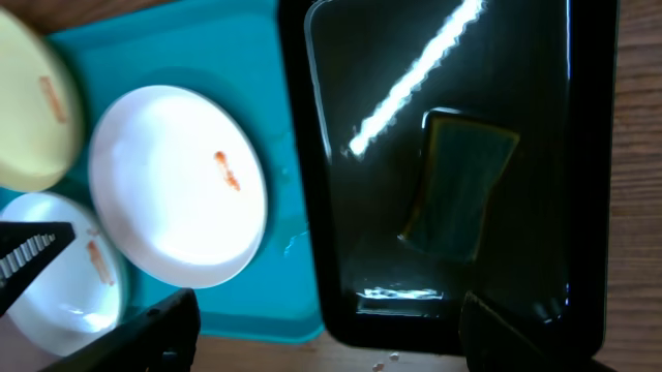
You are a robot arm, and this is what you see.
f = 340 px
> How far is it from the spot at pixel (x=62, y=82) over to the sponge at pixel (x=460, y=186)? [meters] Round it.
Somewhere around 0.35 m.
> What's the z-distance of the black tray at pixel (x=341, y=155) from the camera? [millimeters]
Close to 265 mm.
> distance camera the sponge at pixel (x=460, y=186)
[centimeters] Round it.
The depth is 24 cm.
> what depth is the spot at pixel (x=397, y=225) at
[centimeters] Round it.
That's 27 cm.
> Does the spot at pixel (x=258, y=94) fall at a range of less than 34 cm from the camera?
Yes.
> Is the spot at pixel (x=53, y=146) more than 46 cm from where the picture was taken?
No.
